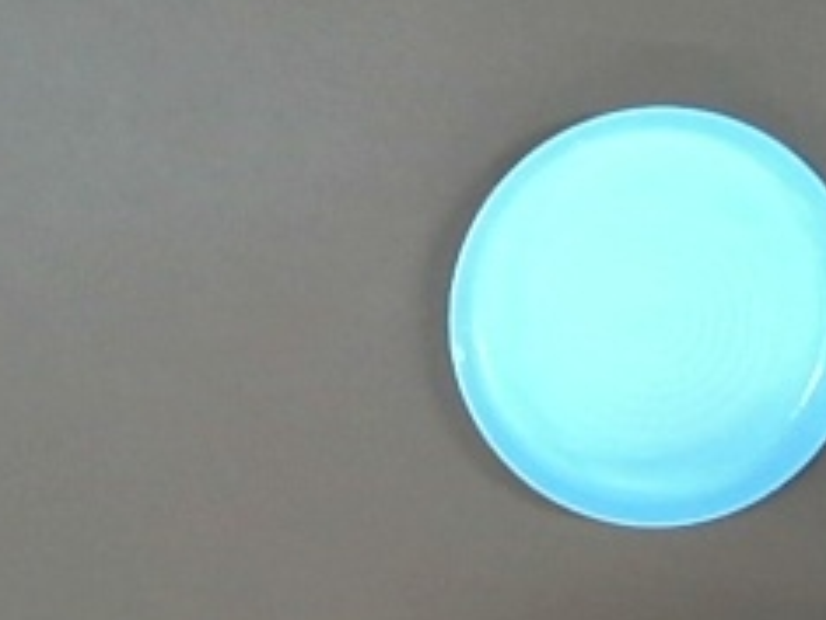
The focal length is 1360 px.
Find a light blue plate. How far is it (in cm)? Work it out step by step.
Location: (663, 278)
Opposite edges: (511, 465), (807, 168)
Size in the image = √((807 − 511)² + (465 − 168)²) = 419 px
Real size ≈ 18.5 cm
Distance = focal length × real size / size in the image = 1360 × 18.5 / 419 = 60.0 cm
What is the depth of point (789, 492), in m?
0.63
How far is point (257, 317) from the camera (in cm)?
61.7
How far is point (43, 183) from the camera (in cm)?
60.7
